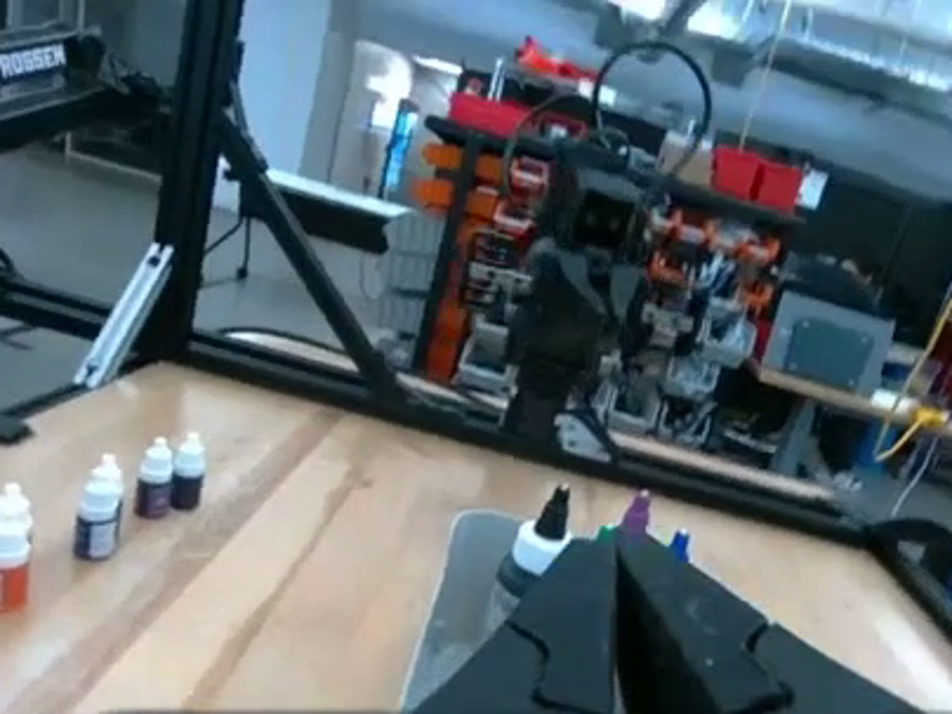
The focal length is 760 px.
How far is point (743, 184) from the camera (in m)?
2.21
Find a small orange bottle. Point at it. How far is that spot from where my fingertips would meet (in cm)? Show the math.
Where the fingertips would meet: at (609, 555), depth ≈ 10.9 cm
Small orange bottle: at (5, 547), depth ≈ 34.3 cm
Ahead = object depth − fingertip depth = 34.3 − 10.9 = 23.4 cm
Right of the fingertips ≈ -25.1 cm
Down from the fingertips ≈ 3.7 cm
Total distance = √(ahead² + right² + down²) = √(23.4² + (-25.1)² + 3.7²) = 34.5 cm
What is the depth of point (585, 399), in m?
0.75
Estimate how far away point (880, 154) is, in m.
4.39
